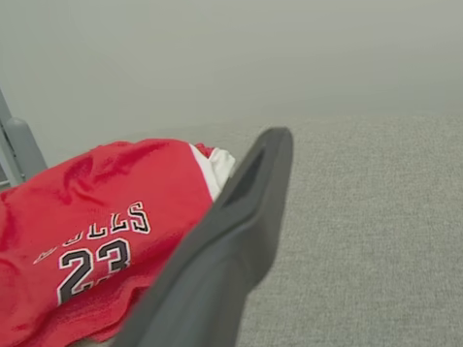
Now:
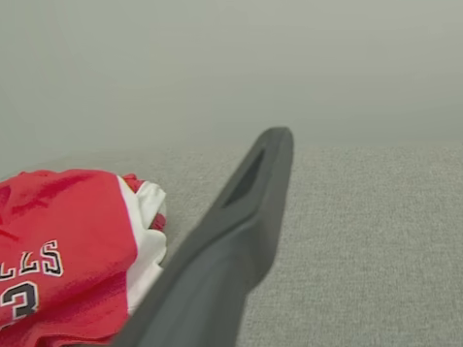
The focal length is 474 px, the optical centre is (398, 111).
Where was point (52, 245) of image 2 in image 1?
[138, 206]
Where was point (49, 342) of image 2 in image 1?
[142, 293]
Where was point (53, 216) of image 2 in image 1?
[134, 182]
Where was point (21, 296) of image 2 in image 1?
[115, 251]
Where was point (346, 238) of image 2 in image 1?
[407, 196]
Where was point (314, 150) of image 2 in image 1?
[367, 118]
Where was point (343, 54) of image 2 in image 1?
[386, 27]
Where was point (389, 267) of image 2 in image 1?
[453, 220]
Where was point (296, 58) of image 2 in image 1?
[340, 33]
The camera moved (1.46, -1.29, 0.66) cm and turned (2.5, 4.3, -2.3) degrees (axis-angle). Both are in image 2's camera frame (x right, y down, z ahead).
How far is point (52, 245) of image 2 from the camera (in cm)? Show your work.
In image 1: (138, 206)
Lens distortion: too large to triangulate
Depth ≈ 26.5 cm
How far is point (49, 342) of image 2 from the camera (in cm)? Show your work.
In image 1: (142, 293)
Lens distortion: too large to triangulate
Depth ≈ 23.9 cm
